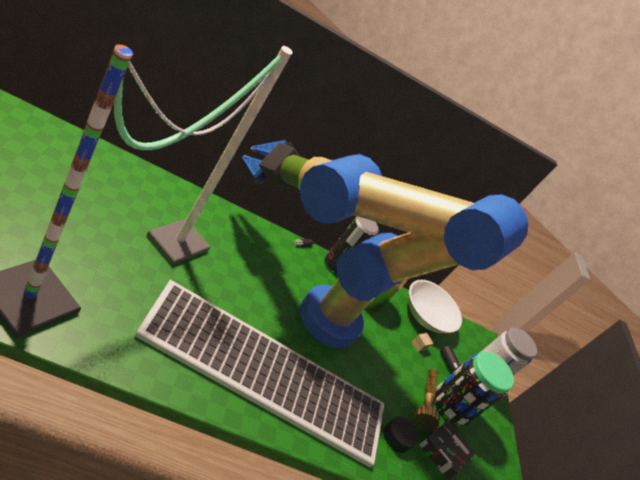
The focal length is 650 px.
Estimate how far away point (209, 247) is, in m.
1.19
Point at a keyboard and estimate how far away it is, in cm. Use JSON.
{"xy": [264, 371], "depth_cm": 105.7}
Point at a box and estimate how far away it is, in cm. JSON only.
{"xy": [447, 449], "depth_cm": 113.2}
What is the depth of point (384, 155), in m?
1.64
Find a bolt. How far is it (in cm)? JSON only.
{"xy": [426, 412], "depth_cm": 114.5}
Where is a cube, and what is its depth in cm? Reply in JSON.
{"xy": [422, 342], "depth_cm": 130.5}
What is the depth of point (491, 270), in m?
3.29
